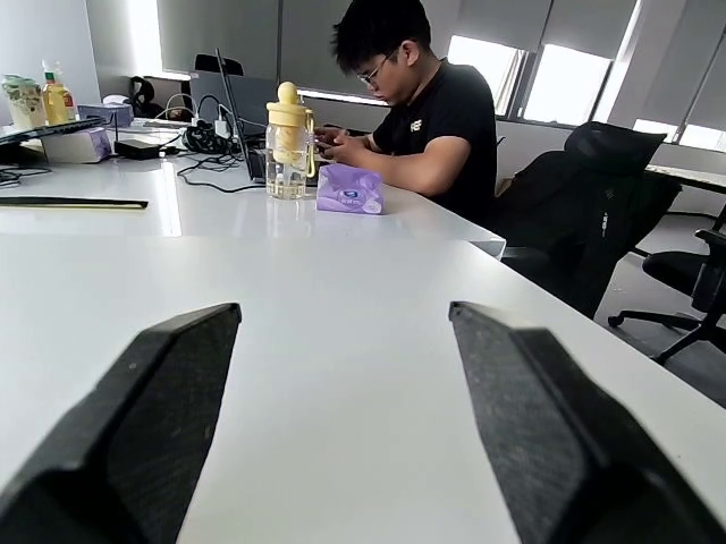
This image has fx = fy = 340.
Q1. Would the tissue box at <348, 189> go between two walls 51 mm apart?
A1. No

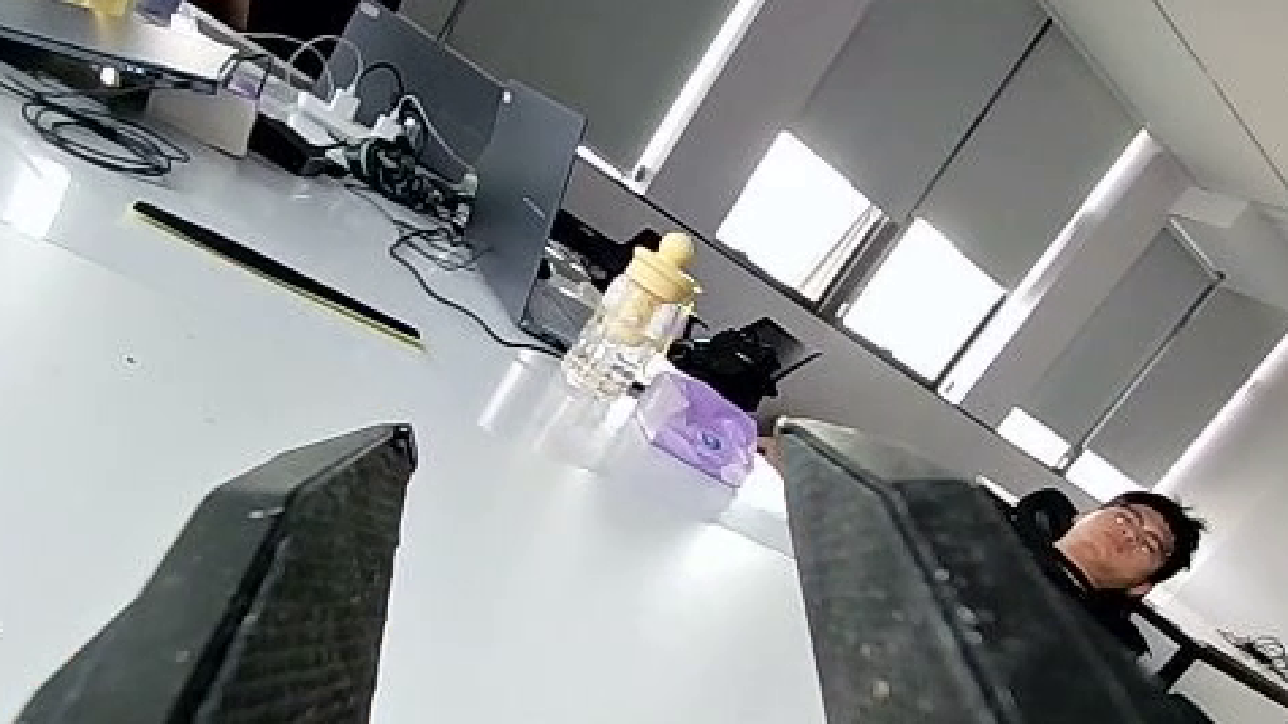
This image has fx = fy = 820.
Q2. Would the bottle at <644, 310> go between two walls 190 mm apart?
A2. Yes

